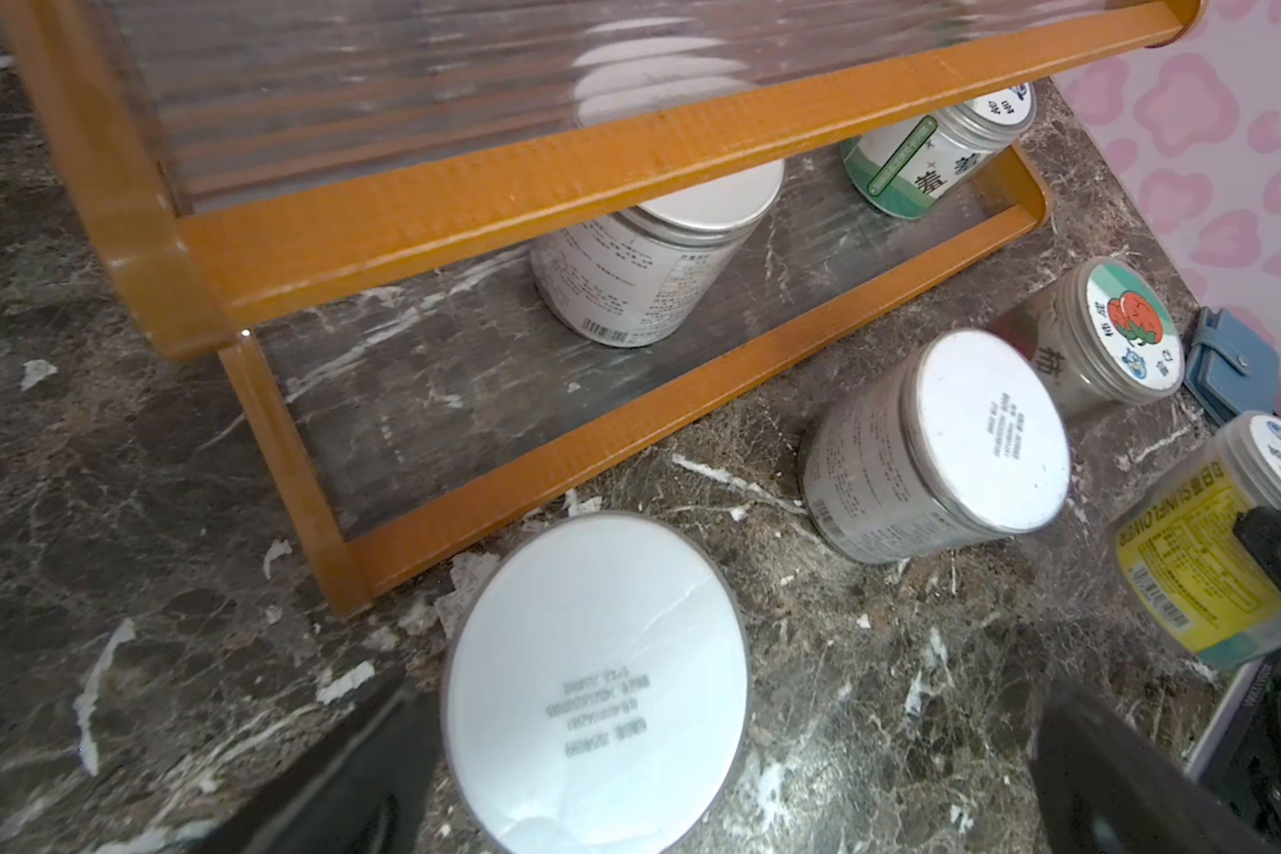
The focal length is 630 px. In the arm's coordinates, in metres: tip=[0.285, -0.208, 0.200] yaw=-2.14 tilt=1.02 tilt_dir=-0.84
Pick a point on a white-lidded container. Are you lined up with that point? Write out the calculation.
White-lidded container: at (598, 674)
Spot straight below the gripper: (600, 712)
Error right in the image ≈ -0.002 m
Error up in the image ≈ 0.008 m
Image right, in the arm's axes = (cos(yaw), sin(yaw)) = (cos(-2.14), sin(-2.14)) = (-0.539, -0.842)
Image up, in the arm's axes = (-sin(yaw), cos(yaw)) = (0.842, -0.539)
Move = error right · image right + error up · image up = -0.002 · (-0.539, -0.842) + 0.008 · (0.842, -0.539) = (0.008, -0.003) m
New position = tip + move = (0.285, -0.208) + (0.008, -0.003) = (0.293, -0.211) m
Length of the move = √(0.008² + (-0.003)²) = 0.009 m
Lined up (within 0.02 m)? 0.009 < 0.02, so yes
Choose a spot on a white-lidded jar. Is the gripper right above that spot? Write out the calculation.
White-lidded jar: at (934, 468)
Spot straight below the gripper: (600, 712)
Error right in the image ≈ 0.127 m
Error up in the image ≈ 0.080 m
Image right, in the arm's axes = (cos(yaw), sin(yaw)) = (cos(-2.14), sin(-2.14)) = (-0.539, -0.842)
Image up, in the arm's axes = (-sin(yaw), cos(yaw)) = (0.842, -0.539)
Move = error right · image right + error up · image up = 0.127 · (-0.539, -0.842) + 0.080 · (0.842, -0.539) = (-0.001, -0.150) m
New position = tip + move = (0.285, -0.208) + (-0.001, -0.150) = (0.284, -0.358) m
Length of the move = √((-0.001)² + (-0.150)²) = 0.150 m
Lined up (within 0.02 m)? 0.150 ≥ 0.02, so no
